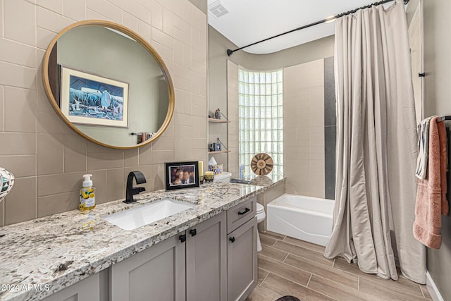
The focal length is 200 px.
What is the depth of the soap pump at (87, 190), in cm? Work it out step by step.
Edges: (87, 174), (87, 210)
True size ~ 18.1 cm
Size in pixels = 210 - 174 = 36 px
Depth = focal length * true size / size in pixels = 200 * 18.1 / 36 = 100.6 cm
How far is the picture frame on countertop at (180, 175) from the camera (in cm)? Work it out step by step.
Edges: (165, 175), (199, 175)
True size ~ 24.9 cm
Size in pixels = 199 - 165 = 34 px
Depth = focal length * true size / size in pixels = 200 * 24.9 / 34 = 146.5 cm
